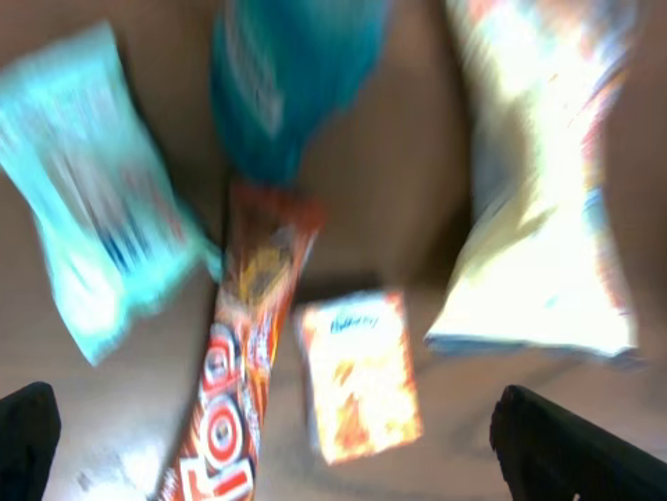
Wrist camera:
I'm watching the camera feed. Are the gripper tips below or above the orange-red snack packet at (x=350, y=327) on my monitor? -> Below.
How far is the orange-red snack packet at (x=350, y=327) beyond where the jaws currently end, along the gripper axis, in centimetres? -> ~10.7 cm.
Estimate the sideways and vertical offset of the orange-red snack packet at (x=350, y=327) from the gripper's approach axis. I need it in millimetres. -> 38 mm to the right, then 56 mm down.
